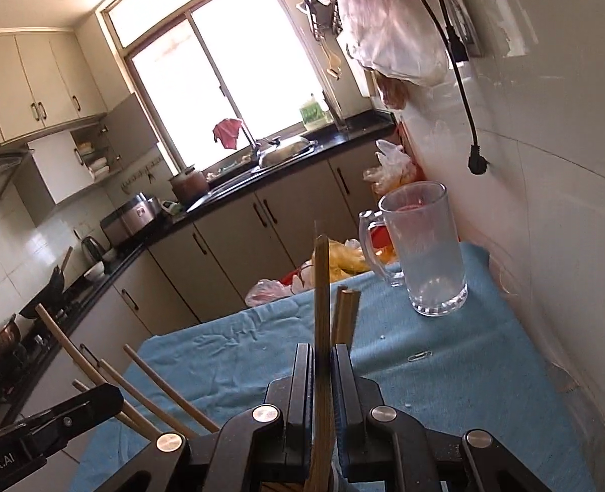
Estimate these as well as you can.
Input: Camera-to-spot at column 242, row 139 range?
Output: 6.1 feet
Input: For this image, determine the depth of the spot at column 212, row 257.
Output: 5.2 feet
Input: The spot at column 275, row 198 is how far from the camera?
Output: 4.6 feet
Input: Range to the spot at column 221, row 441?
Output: 0.2 feet
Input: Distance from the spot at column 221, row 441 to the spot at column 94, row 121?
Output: 7.8 feet
